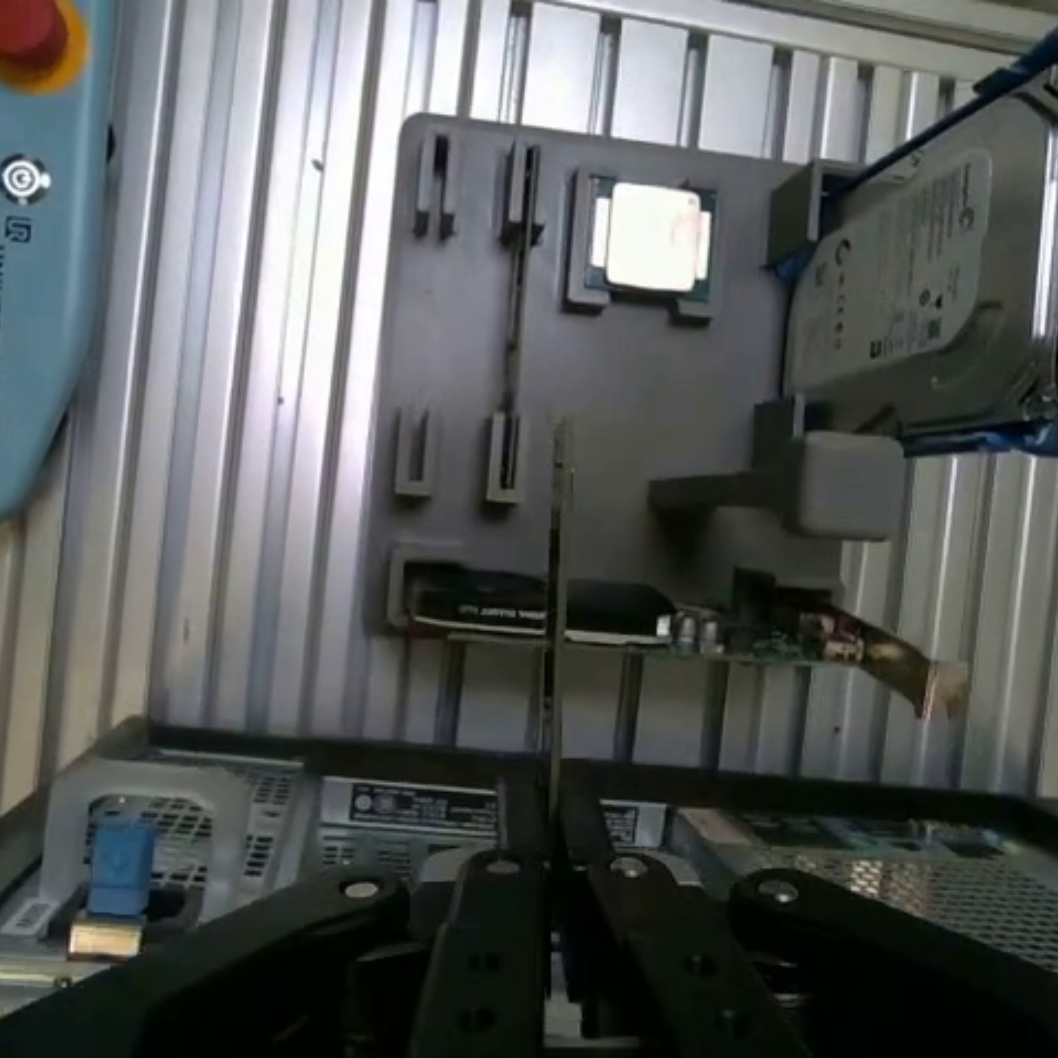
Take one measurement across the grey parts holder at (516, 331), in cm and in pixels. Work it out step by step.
Physical span ≈ 17.7 cm
Edges: (380, 373), (782, 335)
Span in the image = sqrt((782 - 380)^2 + (373 - 335)^2) = 404 px
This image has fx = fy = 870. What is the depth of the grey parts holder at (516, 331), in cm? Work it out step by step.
Depth = focal length * physical span / span in the image = 870 * 17.7 / 404 = 38.1 cm
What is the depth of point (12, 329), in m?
0.31
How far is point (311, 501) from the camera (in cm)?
36.2
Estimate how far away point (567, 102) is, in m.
0.37
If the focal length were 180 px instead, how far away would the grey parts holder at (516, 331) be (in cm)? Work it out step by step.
Depth = focal length * physical span / span in the image = 180 * 17.7 / 404 = 7.9 cm
